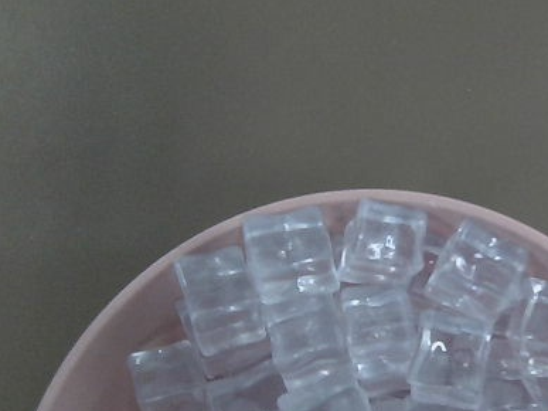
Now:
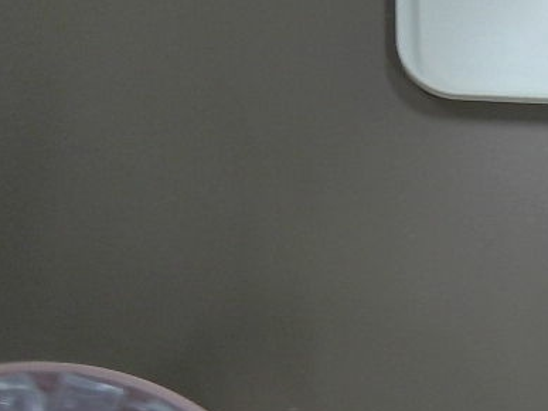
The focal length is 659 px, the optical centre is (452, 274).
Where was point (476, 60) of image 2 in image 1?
out of view
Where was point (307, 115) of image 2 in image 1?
out of view
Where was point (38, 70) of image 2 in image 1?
out of view
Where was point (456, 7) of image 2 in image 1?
out of view
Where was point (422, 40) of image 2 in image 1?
out of view
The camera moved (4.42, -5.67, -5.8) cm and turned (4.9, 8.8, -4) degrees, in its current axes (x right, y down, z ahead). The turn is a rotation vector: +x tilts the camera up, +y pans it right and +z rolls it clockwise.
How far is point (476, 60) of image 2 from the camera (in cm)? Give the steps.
In image 1: out of view, so can't triangulate
Depth by eye ≈ 41.4 cm
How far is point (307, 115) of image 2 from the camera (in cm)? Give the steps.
In image 1: out of view, so can't triangulate
Depth by eye ≈ 39.4 cm
